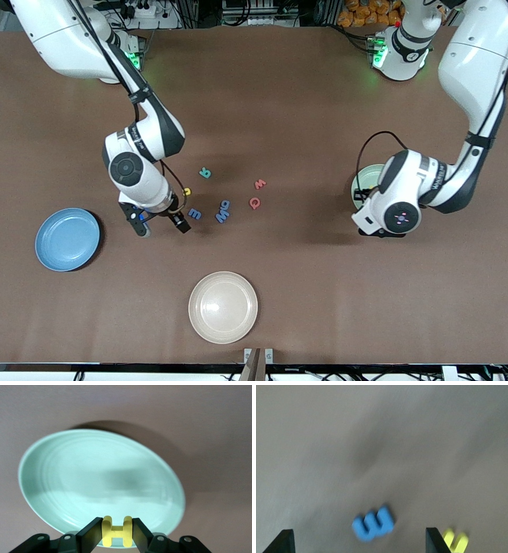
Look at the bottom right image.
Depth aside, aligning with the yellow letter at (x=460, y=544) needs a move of 3.7 inches right and 1.4 inches down.
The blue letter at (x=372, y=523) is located 2.1 inches from the end effector's fingertips.
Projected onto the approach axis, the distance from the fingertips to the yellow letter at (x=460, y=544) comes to 1.8 inches.
